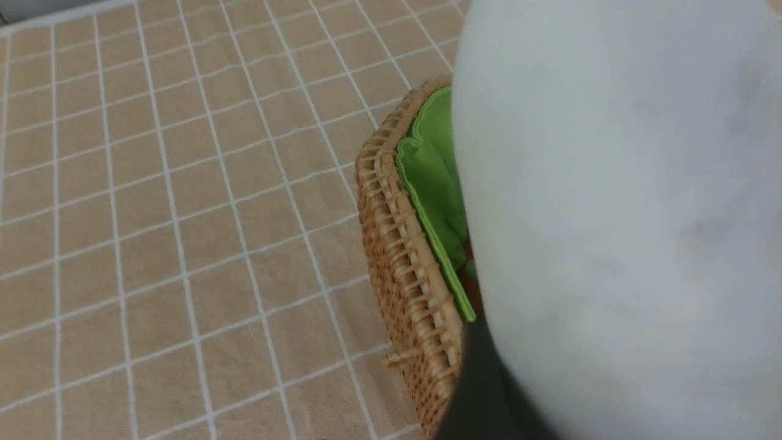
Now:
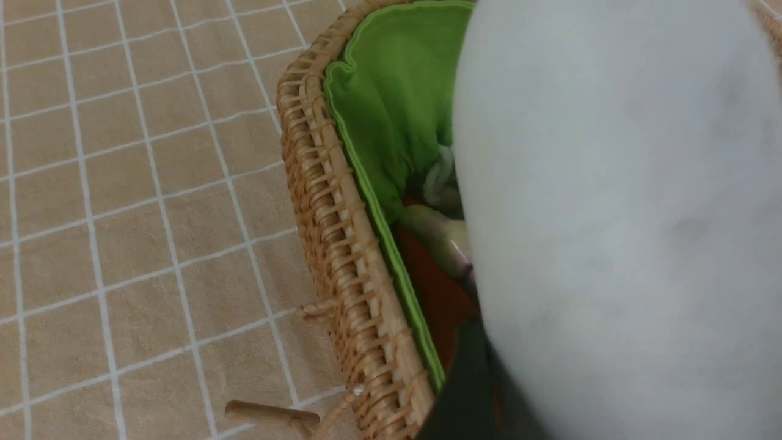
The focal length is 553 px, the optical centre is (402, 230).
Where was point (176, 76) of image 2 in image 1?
[255, 142]
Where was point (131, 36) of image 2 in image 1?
[213, 109]
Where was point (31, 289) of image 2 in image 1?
[137, 339]
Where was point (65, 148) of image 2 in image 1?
[161, 212]
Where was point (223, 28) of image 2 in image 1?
[293, 97]
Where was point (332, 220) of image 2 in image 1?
[410, 279]
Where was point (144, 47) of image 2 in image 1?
[225, 119]
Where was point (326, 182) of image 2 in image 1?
[402, 244]
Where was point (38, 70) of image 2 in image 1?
[135, 143]
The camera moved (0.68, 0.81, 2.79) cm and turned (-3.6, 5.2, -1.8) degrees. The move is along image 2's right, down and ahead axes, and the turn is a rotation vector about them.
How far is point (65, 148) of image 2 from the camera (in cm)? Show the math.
Match in image 1: (161, 212)
Lens distortion: small
Corrected for the turn = (161, 212) rotated by (3.6, -5.2, 1.8) degrees = (99, 167)
Disparity in x = 99 − 65 = 34 px
Pixels from centre = 99 − 402 = -303 px
Depth = (focal length × move right − pixels from centre × move ahead) ÷ disparity = (553 × 0.68 − (-303) × 2.79) ÷ 34 = (376.04 − (-845.37)) ÷ 34 = 1221.41 ÷ 34 = 35.9 cm
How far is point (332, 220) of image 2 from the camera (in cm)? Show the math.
Match in image 1: (410, 279)
Lens distortion: small
Corrected for the turn = (410, 279) rotated by (3.6, -5.2, 1.8) degrees = (359, 244)
Disparity in x = 359 − 332 = 27 px
Pixels from centre = 359 − 402 = -43 px
Depth = (focal length × move right − pixels from centre × move ahead) ÷ disparity = (553 × 0.68 − (-43) × 2.79) ÷ 27 = (376.04 − (-119.97)) ÷ 27 = 496.01 ÷ 27 = 18.4 cm
